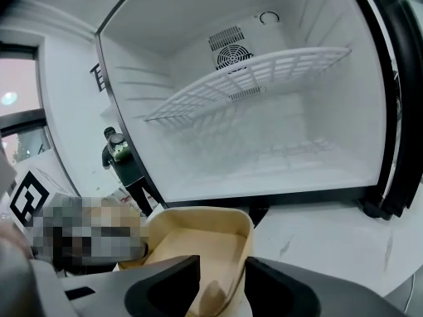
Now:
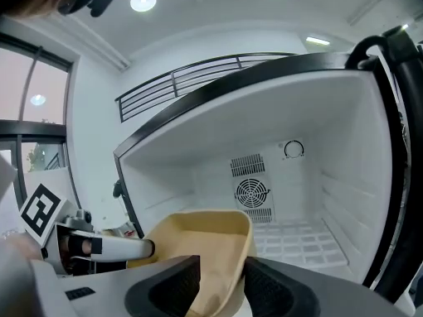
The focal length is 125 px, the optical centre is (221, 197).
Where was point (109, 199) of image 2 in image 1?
[99, 170]
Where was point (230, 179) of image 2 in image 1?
[210, 53]
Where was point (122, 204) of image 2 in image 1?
[112, 172]
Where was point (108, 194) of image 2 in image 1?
[98, 166]
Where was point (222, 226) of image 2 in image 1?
moved
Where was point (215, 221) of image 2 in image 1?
moved
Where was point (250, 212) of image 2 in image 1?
[235, 80]
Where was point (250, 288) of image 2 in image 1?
on the gripper
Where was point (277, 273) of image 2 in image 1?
on the gripper
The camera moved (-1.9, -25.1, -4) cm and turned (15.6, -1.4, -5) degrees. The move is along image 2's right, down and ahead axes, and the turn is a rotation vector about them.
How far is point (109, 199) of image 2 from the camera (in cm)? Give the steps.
Same point in image 1: (99, 170)
Lens distortion: too large to triangulate
Depth by eye ≈ 207.3 cm
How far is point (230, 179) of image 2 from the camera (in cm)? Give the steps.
Same point in image 1: (210, 53)
Lens distortion: too large to triangulate
Depth by eye ≈ 34.7 cm
